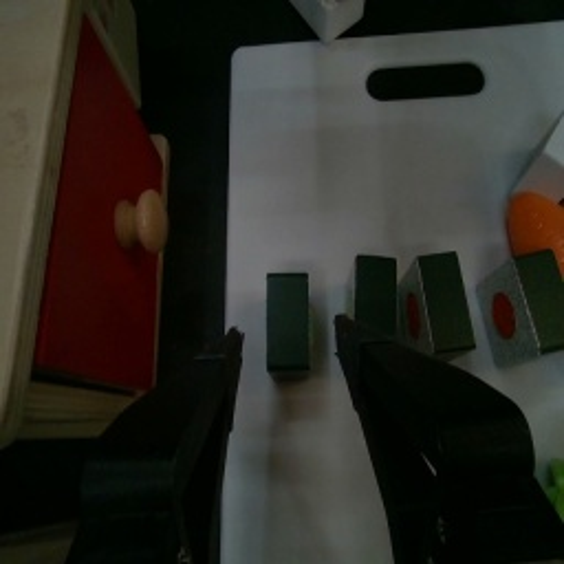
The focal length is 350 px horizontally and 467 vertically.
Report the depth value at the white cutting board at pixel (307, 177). roughly 22.2 cm
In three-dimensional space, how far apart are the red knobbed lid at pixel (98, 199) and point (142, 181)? roughly 4.6 cm
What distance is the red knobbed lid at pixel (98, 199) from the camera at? roughly 14.8 cm
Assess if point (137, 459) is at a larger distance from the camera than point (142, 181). no
